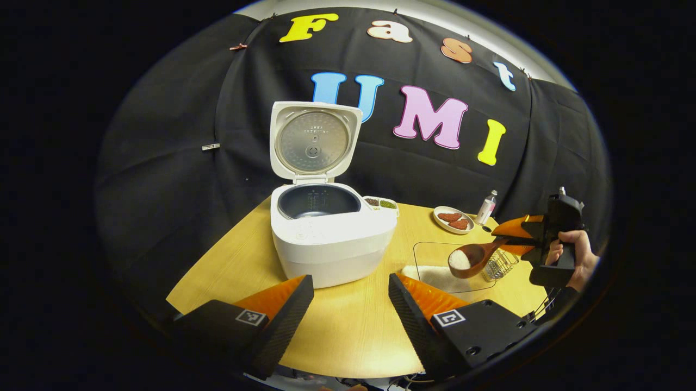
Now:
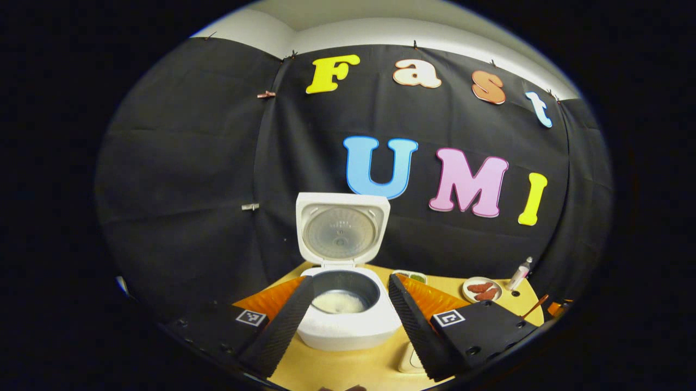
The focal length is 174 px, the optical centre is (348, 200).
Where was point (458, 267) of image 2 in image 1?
[424, 196]
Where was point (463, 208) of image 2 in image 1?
[425, 137]
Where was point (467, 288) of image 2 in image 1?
[438, 215]
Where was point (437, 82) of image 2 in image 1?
[408, 39]
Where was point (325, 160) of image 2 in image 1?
[291, 94]
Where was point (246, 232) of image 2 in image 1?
[208, 176]
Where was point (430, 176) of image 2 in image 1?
[395, 108]
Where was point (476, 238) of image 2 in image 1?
[440, 168]
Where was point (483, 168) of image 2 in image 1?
[444, 105]
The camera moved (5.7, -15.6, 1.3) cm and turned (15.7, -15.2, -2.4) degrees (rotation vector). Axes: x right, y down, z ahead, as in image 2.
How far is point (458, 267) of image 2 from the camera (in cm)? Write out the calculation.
Match in image 1: (424, 196)
Lens distortion: too large to triangulate
Depth: about 64.4 cm
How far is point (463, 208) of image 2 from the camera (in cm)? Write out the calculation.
Match in image 1: (425, 137)
Lens distortion: too large to triangulate
Depth: about 62.7 cm
